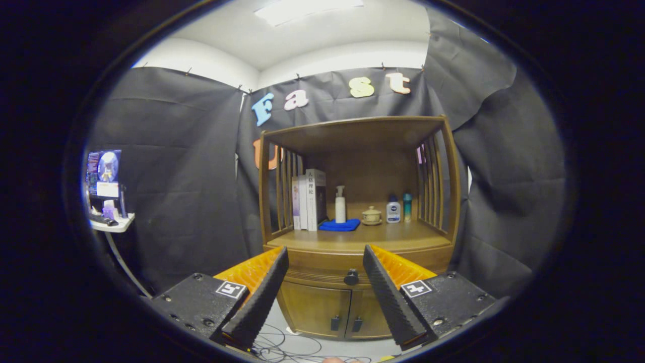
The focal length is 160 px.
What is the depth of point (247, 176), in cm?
119.9
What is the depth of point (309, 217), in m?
0.609
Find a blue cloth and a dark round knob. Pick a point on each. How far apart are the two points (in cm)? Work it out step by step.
Blue cloth: pixel (328, 226), depth ≈ 60.8 cm
Dark round knob: pixel (350, 279), depth ≈ 32.2 cm
Difference across the image ≈ 9.1 cm
Depth difference = 60.8 - 32.2 = 28.6 cm
Straight-line distance = √(difference across the image² + depth difference²) = √(9.1² + 28.6²) = 30.0 cm
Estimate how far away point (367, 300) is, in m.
0.329
